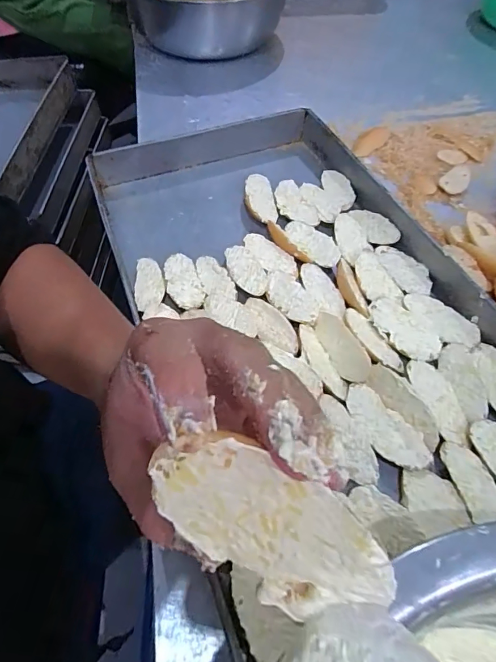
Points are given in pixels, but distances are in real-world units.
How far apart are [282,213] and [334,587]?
50.2cm

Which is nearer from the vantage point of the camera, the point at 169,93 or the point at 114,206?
the point at 114,206

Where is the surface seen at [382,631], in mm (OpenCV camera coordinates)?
(41, 88, 152)

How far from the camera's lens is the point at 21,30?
92.8 cm

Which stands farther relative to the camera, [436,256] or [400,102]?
[400,102]

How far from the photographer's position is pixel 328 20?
3.004 feet

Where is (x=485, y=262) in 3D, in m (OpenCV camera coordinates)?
(0.284, -0.092, 0.517)

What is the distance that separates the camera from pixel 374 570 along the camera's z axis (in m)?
0.148

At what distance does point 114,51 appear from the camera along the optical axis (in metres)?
1.016

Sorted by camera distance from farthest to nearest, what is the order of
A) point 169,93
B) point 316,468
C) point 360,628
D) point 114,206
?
1. point 169,93
2. point 114,206
3. point 360,628
4. point 316,468

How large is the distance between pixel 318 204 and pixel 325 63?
0.493 m

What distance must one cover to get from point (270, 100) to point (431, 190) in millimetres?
351

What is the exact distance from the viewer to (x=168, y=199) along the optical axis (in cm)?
61.4

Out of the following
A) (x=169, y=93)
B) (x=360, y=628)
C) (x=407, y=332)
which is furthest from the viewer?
(x=169, y=93)

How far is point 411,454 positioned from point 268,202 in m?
0.352

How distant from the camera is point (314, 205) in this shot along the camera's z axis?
58.8 cm

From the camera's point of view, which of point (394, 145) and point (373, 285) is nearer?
point (373, 285)

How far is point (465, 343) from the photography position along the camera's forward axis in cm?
48.6

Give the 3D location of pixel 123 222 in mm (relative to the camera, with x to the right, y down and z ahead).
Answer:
(-180, -164, 584)

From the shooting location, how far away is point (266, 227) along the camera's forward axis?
0.576 m

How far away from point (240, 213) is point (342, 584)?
0.516 metres

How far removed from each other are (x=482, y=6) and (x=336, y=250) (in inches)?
35.53

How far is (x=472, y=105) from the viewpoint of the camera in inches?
29.81
